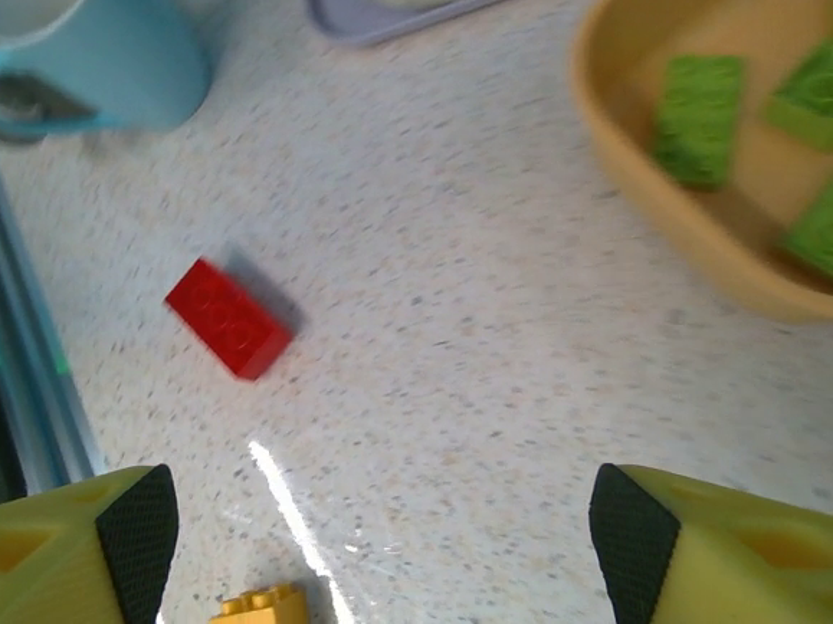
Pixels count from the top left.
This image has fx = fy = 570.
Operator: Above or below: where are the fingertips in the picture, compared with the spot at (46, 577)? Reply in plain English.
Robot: The fingertips appear above the spot at (46, 577) in the picture.
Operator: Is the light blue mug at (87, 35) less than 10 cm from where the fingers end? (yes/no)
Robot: No
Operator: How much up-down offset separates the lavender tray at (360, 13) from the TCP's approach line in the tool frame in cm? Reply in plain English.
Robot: Should be 6.9 cm up.
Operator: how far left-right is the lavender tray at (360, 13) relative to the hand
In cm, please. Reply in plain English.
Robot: About 1.1 cm to the left.
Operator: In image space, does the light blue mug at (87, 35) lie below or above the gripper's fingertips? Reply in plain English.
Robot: In the picture, the light blue mug at (87, 35) is above the gripper's fingertips.
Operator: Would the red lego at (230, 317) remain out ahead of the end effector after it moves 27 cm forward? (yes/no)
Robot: No
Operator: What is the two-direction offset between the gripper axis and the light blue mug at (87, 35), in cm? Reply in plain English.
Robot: Move 14.1 cm to the left and 6.1 cm up.
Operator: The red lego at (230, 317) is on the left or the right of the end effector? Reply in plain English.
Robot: It's left for the red lego at (230, 317).
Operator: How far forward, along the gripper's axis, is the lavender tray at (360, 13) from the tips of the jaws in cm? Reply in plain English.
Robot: The lavender tray at (360, 13): 29.8 cm.
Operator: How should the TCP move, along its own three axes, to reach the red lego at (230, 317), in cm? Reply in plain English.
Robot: Measured from the fingertips in the gripper frame, the red lego at (230, 317) lies 7.4 cm to the left, 6.7 cm down and 17.8 cm forward.
